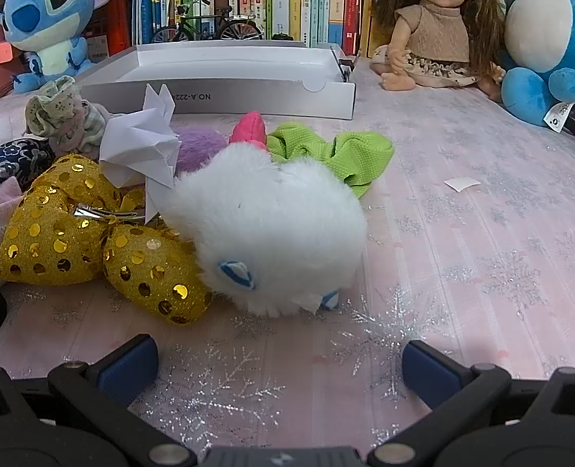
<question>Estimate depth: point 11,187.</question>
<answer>16.5 cm</answer>
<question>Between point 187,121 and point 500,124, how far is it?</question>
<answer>33.9 cm</answer>
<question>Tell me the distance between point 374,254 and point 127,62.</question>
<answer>46.7 cm</answer>
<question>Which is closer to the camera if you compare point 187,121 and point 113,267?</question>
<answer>point 113,267</answer>
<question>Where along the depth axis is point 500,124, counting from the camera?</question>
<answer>38.4 cm</answer>
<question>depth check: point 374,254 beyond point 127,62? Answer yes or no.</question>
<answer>no</answer>
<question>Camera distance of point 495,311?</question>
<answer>17.2 cm</answer>
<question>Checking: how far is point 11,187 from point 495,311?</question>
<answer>25.9 cm</answer>
